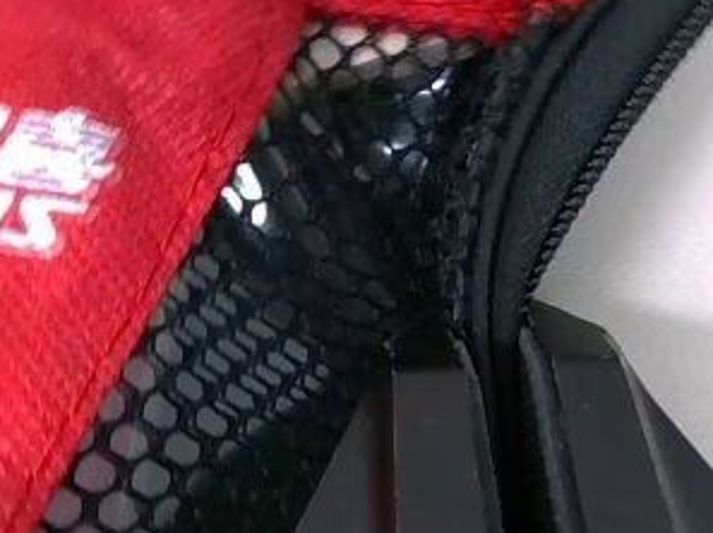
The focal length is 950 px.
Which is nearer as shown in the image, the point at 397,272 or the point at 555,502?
the point at 555,502

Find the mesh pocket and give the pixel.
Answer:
(202,474)

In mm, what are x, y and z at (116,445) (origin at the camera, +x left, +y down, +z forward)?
(22, 16, 88)

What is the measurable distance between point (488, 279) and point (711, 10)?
3.7 centimetres

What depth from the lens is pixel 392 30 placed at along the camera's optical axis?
103mm

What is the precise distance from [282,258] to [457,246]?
19 mm

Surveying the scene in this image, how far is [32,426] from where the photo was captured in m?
0.09

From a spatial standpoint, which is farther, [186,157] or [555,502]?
[186,157]

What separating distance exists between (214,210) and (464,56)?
0.101 ft

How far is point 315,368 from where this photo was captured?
0.314 ft

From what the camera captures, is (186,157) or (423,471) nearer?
(423,471)

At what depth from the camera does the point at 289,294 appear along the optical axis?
0.10 m

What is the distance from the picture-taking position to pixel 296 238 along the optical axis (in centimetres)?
9.9

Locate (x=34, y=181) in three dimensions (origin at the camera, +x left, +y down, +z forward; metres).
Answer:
(0.033, -0.009, 0.098)

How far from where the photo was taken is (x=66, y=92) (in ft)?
0.33

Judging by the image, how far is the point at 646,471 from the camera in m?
0.07

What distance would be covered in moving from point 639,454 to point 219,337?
4.4cm

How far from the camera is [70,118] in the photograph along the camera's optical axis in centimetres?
10.0
